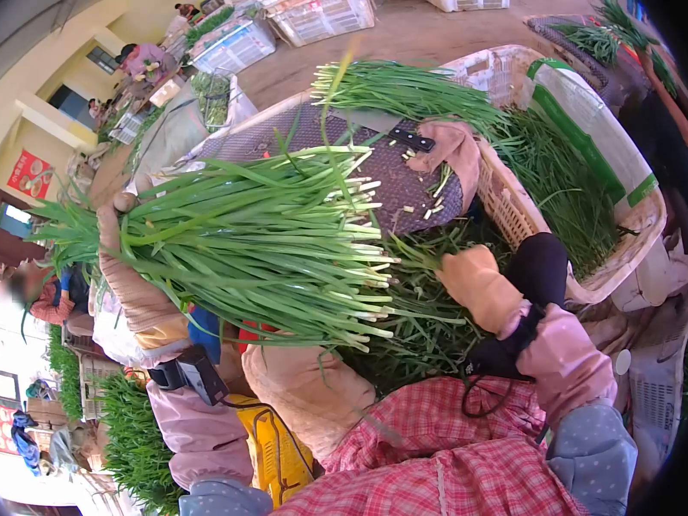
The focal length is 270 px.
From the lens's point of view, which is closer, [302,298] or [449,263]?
[302,298]

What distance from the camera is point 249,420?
0.477m

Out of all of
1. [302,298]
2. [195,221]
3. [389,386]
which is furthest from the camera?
[389,386]

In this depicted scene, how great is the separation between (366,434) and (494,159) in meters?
0.563

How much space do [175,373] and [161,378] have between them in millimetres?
18

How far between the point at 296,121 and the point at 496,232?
62.2 cm

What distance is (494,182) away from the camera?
0.522 metres

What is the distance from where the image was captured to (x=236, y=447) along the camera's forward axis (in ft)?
0.787

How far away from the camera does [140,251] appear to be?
19.3 centimetres

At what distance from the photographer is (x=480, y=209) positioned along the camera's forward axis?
675mm

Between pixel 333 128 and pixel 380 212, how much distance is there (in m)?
0.260

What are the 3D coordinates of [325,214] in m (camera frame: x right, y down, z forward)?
(-0.020, -0.049, 0.295)

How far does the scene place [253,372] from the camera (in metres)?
0.409

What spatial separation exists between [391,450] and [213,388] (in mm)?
253

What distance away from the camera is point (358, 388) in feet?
1.465

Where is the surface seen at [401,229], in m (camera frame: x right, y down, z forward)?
(0.104, -0.050, 0.464)

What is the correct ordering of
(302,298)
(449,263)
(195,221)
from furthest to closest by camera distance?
(449,263)
(302,298)
(195,221)

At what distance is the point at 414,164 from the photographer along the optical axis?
480mm

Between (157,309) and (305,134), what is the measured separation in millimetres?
534

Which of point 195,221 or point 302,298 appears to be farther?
point 302,298

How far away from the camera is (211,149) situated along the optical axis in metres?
0.713

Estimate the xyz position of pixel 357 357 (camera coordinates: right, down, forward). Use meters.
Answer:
(0.034, 0.223, 0.564)
